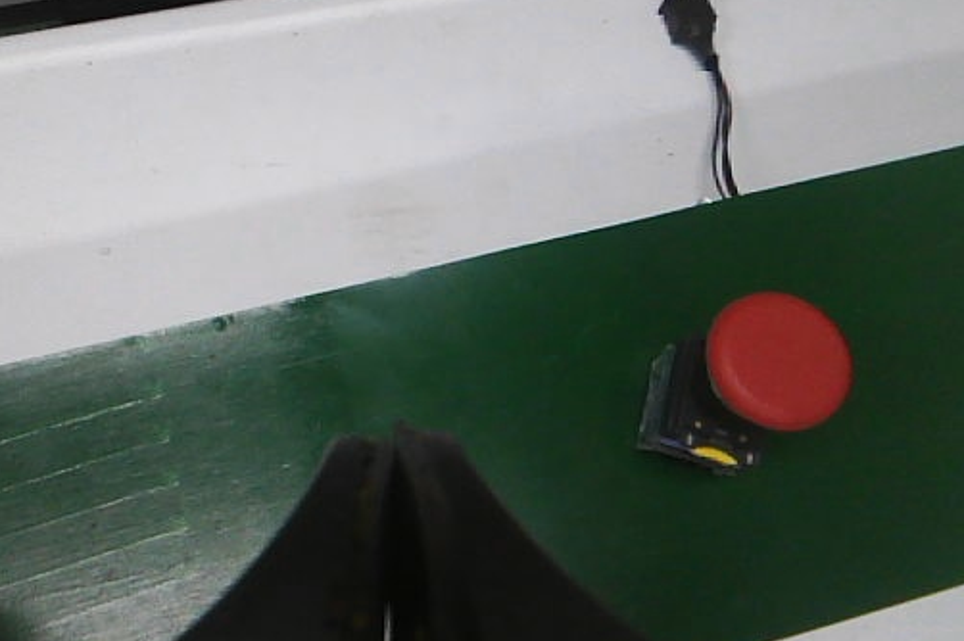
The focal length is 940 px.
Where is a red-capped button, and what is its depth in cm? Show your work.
Position in the image: (778, 354)
Endpoints: (707, 360), (849, 360)
Size in the image = 849 - 707 = 142 px
True size ≈ 4.0 cm
Distance = focal length × true size / size in the image = 940 × 4.0 / 142 = 26.5 cm
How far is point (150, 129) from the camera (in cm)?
42.2
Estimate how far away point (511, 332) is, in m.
0.32
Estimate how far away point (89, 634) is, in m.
0.28
